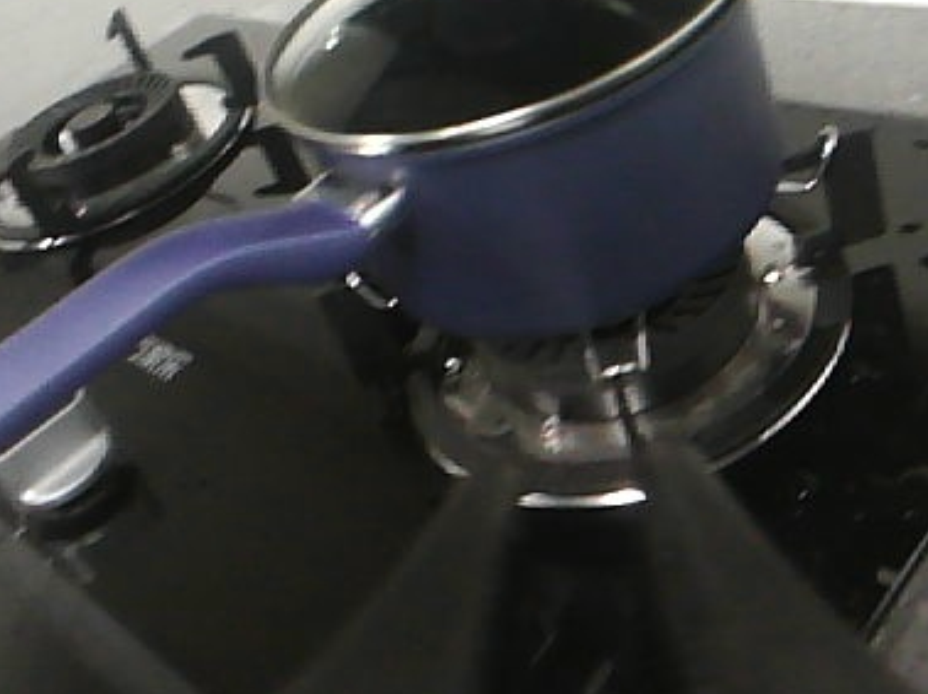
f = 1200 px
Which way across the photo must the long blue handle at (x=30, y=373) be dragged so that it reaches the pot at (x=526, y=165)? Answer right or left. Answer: Right
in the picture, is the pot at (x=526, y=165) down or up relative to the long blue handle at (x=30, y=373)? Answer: Up
